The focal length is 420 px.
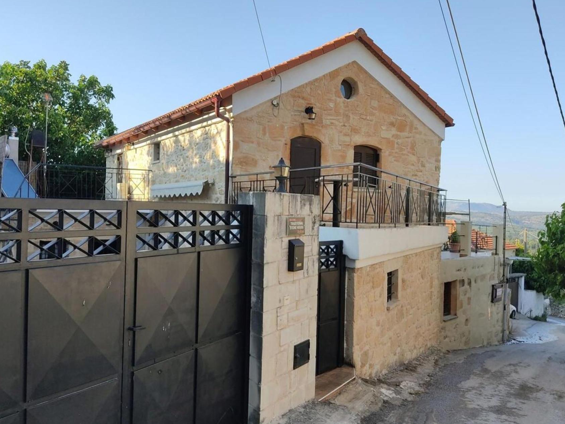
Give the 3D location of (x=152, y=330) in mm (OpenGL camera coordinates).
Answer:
(-1170, -1071, -3730)

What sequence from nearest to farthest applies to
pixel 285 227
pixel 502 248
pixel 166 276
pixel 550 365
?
pixel 166 276, pixel 285 227, pixel 550 365, pixel 502 248

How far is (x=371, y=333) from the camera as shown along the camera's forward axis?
24.4ft

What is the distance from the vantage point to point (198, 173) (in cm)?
953

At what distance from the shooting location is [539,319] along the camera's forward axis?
23.3m

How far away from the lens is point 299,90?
31.4 feet

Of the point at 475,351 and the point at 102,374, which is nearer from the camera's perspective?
the point at 102,374

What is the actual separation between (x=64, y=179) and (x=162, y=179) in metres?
4.15

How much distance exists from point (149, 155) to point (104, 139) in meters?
3.17

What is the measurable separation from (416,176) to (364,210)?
11.3 feet

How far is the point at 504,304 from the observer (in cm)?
1421

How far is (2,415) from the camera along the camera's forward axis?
2.74 metres

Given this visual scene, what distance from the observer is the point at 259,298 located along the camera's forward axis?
15.4ft

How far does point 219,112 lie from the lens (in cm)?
853

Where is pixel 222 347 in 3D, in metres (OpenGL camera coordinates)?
(-0.65, -1.46, -4.50)

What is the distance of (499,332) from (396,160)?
705cm

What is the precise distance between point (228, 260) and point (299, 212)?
115cm

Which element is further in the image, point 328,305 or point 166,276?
point 328,305

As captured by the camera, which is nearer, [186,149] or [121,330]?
[121,330]

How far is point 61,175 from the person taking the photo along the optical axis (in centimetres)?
1335

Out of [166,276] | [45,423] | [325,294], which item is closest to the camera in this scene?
[45,423]

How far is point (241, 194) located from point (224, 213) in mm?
333

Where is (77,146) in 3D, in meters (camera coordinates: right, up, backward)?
(-10.06, 3.22, -20.17)
